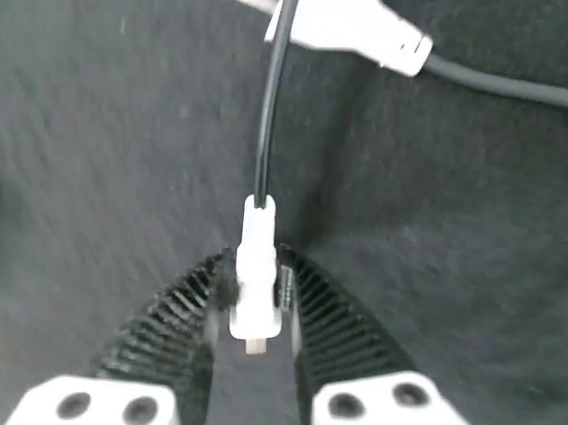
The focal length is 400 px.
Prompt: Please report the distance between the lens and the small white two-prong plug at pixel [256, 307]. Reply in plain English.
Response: Roughly 120 mm from the viewpoint.

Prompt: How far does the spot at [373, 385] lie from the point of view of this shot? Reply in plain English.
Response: It's about 80 mm away.

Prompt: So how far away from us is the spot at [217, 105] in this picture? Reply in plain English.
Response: Looks like 113 mm.

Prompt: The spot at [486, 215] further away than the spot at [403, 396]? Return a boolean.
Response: True

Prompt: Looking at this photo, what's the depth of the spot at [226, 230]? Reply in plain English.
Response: Looks like 128 mm.

